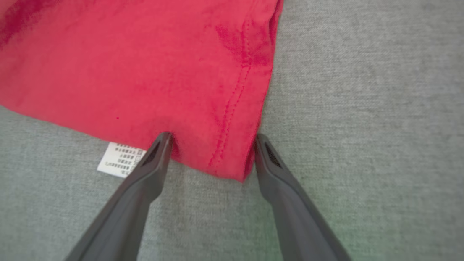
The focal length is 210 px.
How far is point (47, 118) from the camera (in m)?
0.131
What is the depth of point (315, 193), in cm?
8.7
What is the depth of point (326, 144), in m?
0.091
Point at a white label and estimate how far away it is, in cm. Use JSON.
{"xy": [118, 159], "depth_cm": 11.3}
